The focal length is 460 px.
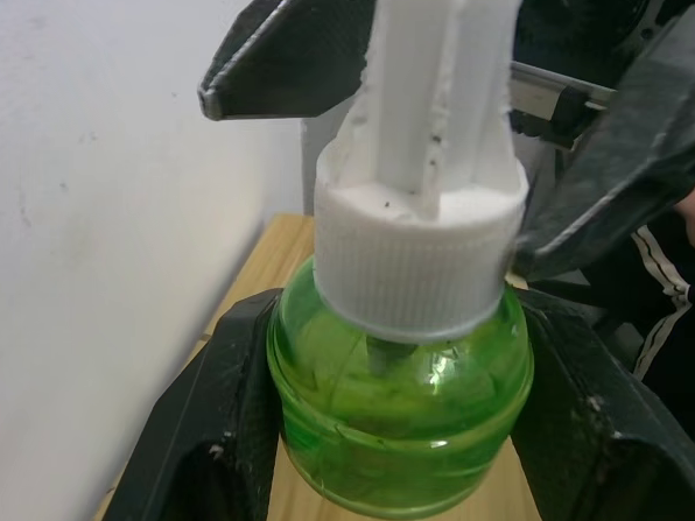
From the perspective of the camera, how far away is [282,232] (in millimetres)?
519

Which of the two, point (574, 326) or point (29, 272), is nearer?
point (574, 326)

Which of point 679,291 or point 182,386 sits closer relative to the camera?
point 182,386

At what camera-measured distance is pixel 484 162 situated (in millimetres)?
54

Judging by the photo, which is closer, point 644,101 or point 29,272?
point 644,101

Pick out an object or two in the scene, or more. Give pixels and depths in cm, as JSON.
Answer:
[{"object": "white ribbed screw cap", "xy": [413, 269], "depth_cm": 5.5}]

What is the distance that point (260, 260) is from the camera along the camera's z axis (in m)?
0.48

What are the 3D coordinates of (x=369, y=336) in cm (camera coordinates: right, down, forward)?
(0.3, 1.0, 6.1)

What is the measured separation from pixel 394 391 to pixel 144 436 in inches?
1.31

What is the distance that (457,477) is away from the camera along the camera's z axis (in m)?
0.07

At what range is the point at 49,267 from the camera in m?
0.25

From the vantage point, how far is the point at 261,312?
7.6 centimetres

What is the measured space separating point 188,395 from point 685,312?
99.9cm

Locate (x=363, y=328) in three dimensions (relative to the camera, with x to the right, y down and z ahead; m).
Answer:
(0.002, 0.009, 0.060)

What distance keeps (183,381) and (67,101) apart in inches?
10.00

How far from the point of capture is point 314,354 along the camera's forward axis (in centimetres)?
6.4

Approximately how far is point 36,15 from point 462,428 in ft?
0.93

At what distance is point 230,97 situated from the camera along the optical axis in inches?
2.77
